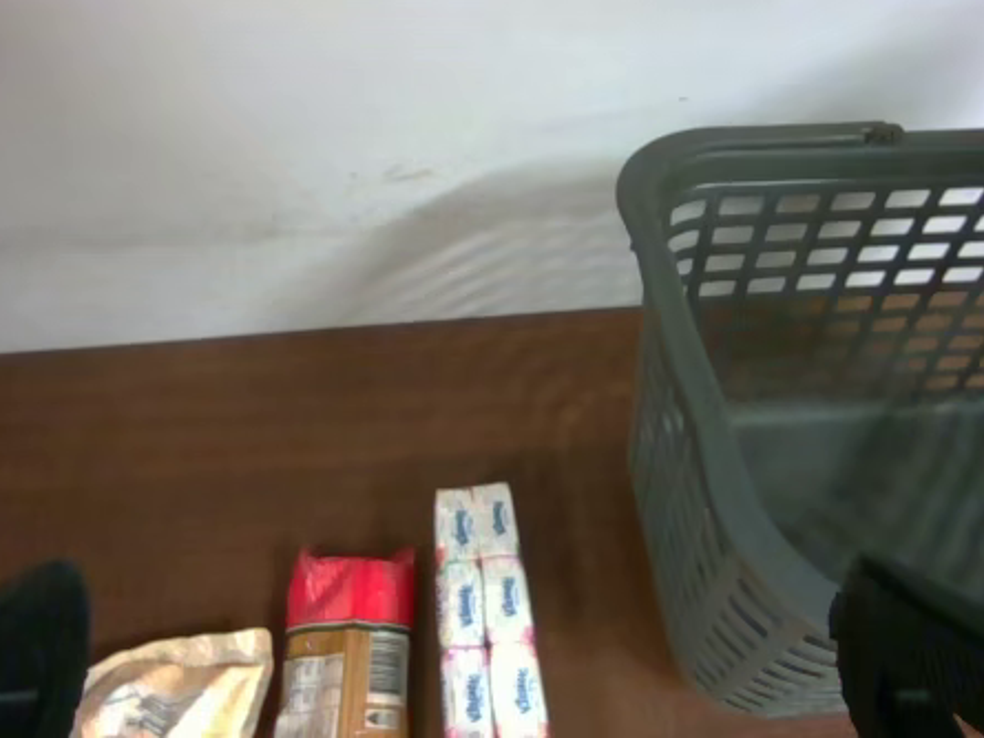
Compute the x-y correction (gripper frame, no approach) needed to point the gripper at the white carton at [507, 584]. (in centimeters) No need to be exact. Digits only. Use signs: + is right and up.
1, -27
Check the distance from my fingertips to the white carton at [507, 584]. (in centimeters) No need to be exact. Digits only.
38
